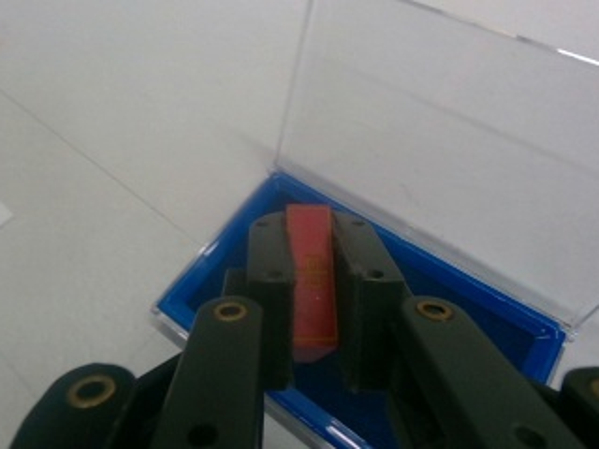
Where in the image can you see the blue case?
(474, 281)

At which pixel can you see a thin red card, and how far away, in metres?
(309, 277), 0.094 metres

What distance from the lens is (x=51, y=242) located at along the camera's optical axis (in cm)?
19.2

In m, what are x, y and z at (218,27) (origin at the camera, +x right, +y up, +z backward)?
(-0.056, 0.136, -0.274)

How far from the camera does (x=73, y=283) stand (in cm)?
18.2

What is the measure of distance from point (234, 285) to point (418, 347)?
0.04 m

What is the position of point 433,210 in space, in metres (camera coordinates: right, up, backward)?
(0.064, 0.007, -0.200)

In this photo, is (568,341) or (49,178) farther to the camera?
(49,178)

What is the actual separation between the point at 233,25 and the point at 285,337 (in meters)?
0.26

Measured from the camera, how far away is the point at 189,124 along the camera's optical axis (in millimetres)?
230

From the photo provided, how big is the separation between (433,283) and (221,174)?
116mm

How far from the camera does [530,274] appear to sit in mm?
184

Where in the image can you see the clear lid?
(474, 120)

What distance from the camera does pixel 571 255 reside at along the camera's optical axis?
0.618ft

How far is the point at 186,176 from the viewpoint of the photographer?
212 millimetres

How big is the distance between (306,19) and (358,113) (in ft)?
0.31

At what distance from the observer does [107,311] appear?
175mm

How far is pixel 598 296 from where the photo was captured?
179mm

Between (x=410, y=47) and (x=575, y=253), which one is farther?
(x=410, y=47)

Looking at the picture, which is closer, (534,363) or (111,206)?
(534,363)
